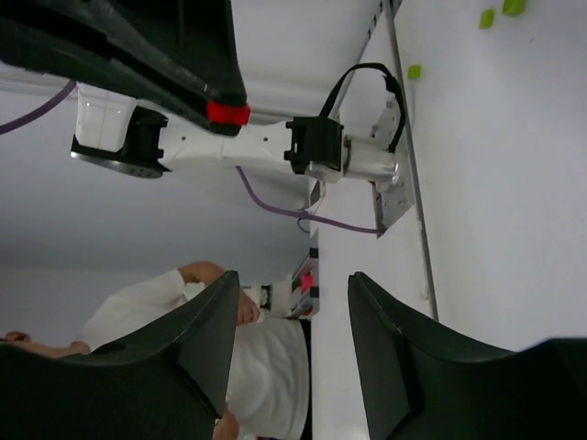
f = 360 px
### Which is further into the scene, the surface at (553, 153) or the surface at (23, 276)?
A: the surface at (23, 276)
B: the surface at (553, 153)
A

### Distance of the surface at (110, 245) from the lens?
A: 2.8 metres
B: 1.9 metres
B

### The surface at (418, 159): more than 0.83 metres from the lens or not?
A: Yes
B: No
B

### Is the surface at (549, 39) nearer the camera than the surface at (229, 249), or is it the reverse?
A: the surface at (549, 39)
B: the surface at (229, 249)
A

